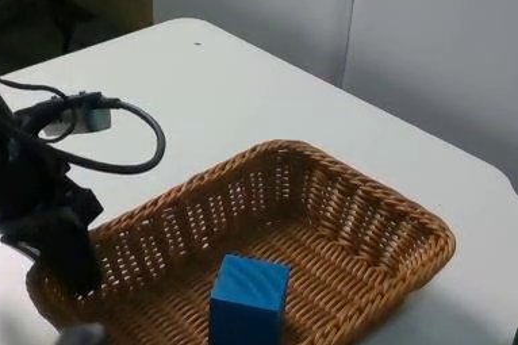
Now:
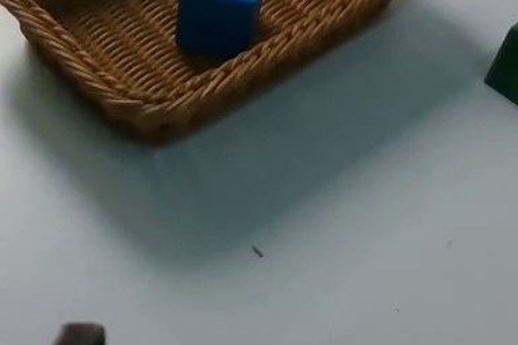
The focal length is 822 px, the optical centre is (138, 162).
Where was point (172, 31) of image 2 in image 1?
[205, 334]
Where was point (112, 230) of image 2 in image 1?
out of view
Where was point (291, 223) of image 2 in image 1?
out of view
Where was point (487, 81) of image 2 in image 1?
out of view
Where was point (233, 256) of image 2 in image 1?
out of view
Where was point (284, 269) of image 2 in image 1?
out of view
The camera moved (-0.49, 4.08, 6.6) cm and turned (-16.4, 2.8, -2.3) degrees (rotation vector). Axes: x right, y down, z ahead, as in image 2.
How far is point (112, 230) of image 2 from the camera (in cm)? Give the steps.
Same point in image 1: out of view, so can't triangulate
Estimated depth ≈ 48.1 cm
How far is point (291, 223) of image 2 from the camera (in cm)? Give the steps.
Same point in image 1: out of view, so can't triangulate
Estimated depth ≈ 49.2 cm
